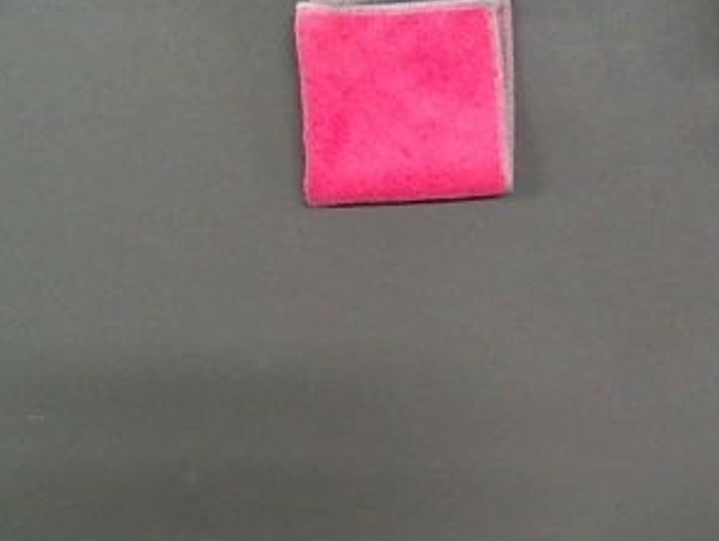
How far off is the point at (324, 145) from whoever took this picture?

550mm

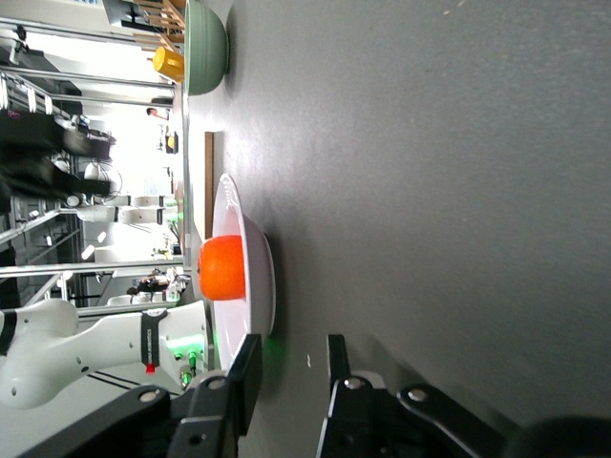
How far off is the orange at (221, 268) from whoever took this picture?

343mm

